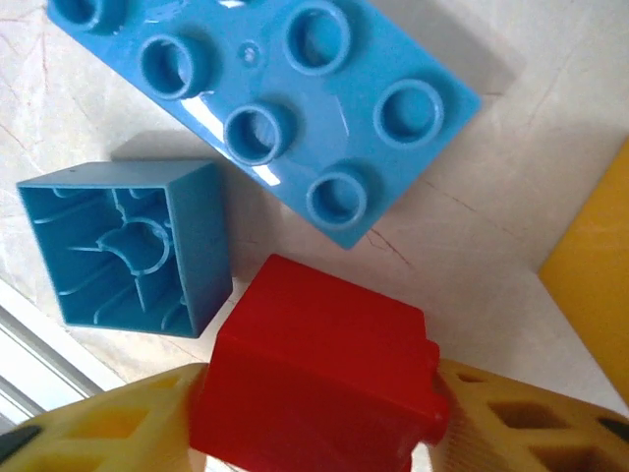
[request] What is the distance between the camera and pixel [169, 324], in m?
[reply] 0.079
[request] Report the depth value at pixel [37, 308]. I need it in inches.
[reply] 4.6
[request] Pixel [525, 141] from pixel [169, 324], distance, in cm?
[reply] 7.8
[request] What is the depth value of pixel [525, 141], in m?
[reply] 0.072
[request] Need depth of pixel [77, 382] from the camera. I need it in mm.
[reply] 127
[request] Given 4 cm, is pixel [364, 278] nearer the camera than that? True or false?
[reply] false
